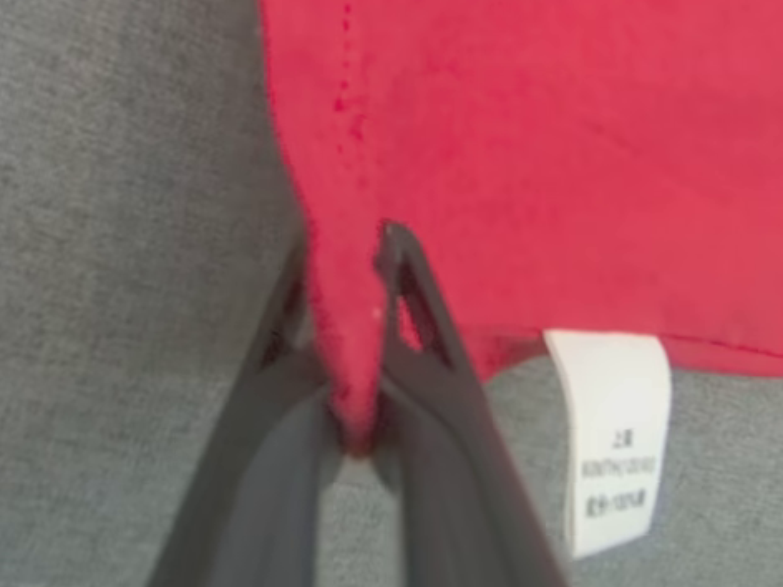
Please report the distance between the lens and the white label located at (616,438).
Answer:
~12.1 cm
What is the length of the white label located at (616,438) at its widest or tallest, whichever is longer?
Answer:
~3.2 cm
